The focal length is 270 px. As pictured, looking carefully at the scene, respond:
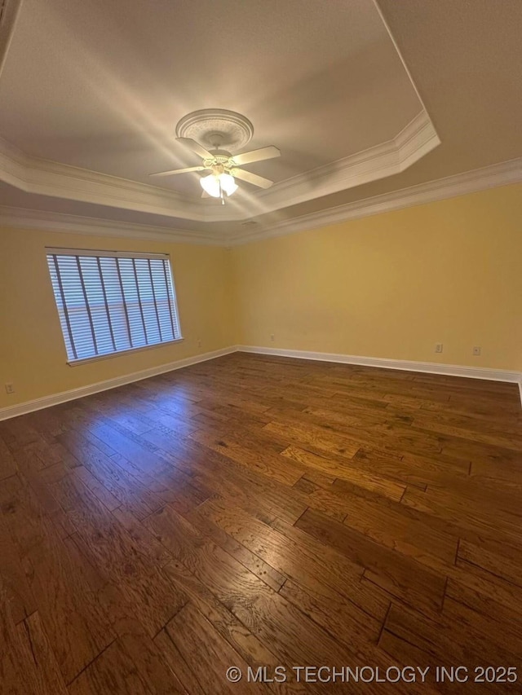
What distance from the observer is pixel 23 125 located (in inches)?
80.5

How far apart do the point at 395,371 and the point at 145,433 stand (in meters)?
3.25

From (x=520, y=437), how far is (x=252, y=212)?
4.01 m

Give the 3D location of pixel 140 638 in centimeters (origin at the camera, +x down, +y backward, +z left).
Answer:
(110, -102, 46)

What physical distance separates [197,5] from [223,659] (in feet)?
9.19

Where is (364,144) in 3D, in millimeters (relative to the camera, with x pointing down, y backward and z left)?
(-2008, -2674, -1020)

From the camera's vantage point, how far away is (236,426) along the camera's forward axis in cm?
260

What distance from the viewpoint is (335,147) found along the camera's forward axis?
8.87ft

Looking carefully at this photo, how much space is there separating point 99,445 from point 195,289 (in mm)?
3307

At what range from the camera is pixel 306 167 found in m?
3.10

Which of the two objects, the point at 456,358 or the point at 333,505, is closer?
the point at 333,505

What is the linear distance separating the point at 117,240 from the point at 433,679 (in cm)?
488

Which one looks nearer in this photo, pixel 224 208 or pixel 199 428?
pixel 199 428

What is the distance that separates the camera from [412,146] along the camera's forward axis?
2.54 meters

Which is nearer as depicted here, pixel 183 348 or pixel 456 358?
pixel 456 358

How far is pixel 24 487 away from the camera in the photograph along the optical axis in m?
1.94

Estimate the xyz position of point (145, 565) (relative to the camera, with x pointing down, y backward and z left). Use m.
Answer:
(1.06, -1.31, 0.56)

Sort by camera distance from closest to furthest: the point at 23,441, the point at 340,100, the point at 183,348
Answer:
1. the point at 340,100
2. the point at 23,441
3. the point at 183,348

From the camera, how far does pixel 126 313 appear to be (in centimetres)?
421

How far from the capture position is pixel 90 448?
2.40m

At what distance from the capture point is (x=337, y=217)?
158 inches

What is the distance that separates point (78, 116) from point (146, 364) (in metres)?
3.21

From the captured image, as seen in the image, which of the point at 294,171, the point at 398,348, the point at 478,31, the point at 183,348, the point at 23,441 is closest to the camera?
the point at 478,31
